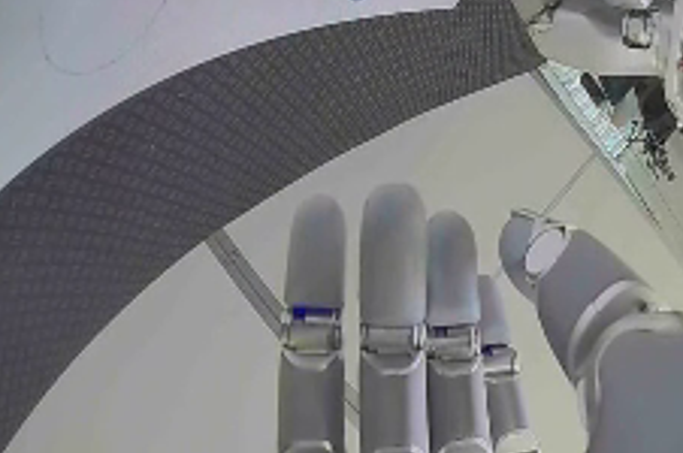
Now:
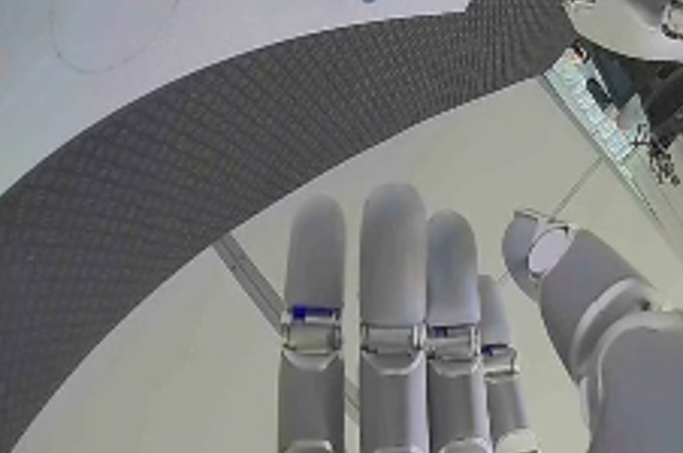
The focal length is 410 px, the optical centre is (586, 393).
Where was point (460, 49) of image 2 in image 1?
[452, 45]
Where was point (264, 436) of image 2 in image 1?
[260, 433]
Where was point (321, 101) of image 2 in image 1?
[311, 98]
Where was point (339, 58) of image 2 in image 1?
[329, 56]
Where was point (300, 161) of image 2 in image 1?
[290, 158]
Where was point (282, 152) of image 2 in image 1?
[272, 149]
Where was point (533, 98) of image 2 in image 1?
[528, 93]
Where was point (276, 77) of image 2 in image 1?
[265, 74]
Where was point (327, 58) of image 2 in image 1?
[317, 56]
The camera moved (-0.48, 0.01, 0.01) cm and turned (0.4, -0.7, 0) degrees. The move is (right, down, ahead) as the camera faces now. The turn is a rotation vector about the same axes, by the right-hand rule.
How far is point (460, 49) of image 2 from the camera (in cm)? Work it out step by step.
Same point in image 1: (452, 45)
Lens distortion: too large to triangulate
Depth by eye ≈ 35.3 cm
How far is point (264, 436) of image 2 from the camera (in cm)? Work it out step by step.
Same point in image 1: (260, 433)
Lens distortion: too large to triangulate
Depth by eye ≈ 87.0 cm
